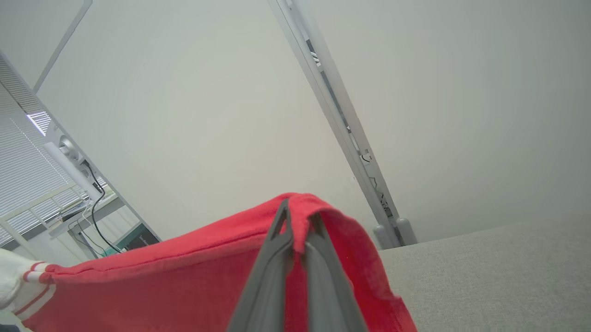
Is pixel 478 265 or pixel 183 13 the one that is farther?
pixel 183 13

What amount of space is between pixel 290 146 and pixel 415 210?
412 mm

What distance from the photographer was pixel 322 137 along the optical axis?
2.086ft

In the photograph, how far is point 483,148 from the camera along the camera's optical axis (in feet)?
1.726

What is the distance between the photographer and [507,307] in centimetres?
27.7

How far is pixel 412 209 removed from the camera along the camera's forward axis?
0.664 meters

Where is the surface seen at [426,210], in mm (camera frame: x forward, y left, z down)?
(649, -380, 74)

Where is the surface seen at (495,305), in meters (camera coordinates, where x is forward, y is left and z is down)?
(0.286, -0.264, 0.160)

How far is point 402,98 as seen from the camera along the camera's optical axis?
53.9 centimetres

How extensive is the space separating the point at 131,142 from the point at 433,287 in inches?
38.49

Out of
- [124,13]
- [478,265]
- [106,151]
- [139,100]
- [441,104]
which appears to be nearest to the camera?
[478,265]

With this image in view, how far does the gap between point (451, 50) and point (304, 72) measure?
1.066 feet

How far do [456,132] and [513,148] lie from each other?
0.421 feet

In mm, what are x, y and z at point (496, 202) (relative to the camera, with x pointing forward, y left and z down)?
(572, -522, 48)

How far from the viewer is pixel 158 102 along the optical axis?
0.703 m

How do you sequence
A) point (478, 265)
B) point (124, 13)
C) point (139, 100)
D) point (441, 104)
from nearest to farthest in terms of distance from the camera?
point (478, 265) < point (441, 104) < point (124, 13) < point (139, 100)

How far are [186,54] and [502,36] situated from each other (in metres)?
0.732

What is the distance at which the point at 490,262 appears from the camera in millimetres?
344

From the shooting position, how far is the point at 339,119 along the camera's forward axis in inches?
23.87

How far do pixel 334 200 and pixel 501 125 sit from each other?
0.446 meters

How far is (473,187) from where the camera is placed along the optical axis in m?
0.575

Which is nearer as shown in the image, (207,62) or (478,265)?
(478,265)

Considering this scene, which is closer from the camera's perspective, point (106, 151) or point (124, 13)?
point (124, 13)
